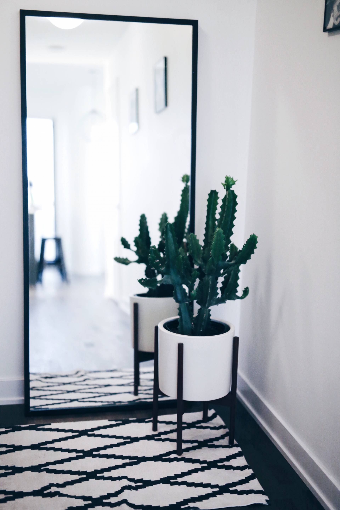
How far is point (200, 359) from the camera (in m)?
1.687
